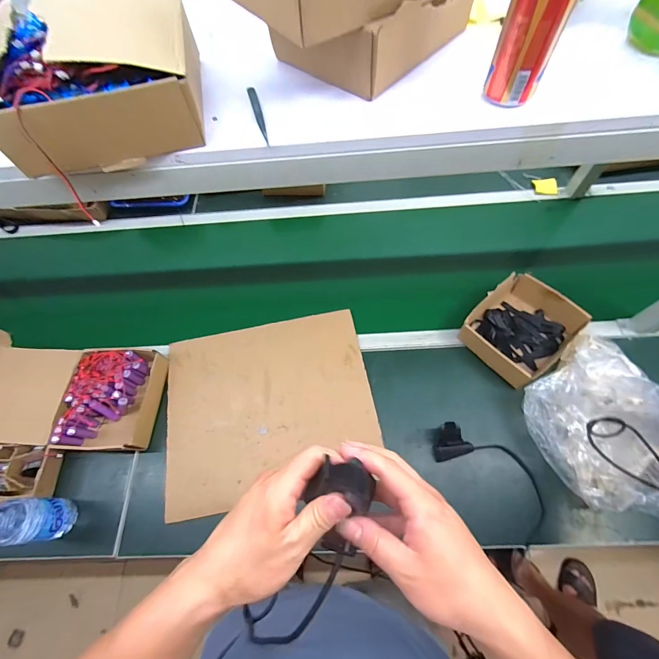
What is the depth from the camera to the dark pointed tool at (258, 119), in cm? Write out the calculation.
Edges: (250, 87), (268, 146)
True span parallel to the image plane ≈ 7.5 cm
Span in pixels = sqrt((268 - 250)^2 + (146 - 87)^2) = 62 px
Focal length ≈ 330 px
Depth = focal length * true span / span in pixels = 330 * 7.5 / 62 = 39.9 cm
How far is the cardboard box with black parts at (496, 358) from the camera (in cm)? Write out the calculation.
Edges: (555, 290), (491, 370)
True span parallel to the image plane ≈ 23.4 cm
Span in pixels = sqrt((555 - 491)^2 + (370 - 290)^2) = 102 px
Depth = focal length * true span / span in pixels = 330 * 23.4 / 102 = 75.7 cm
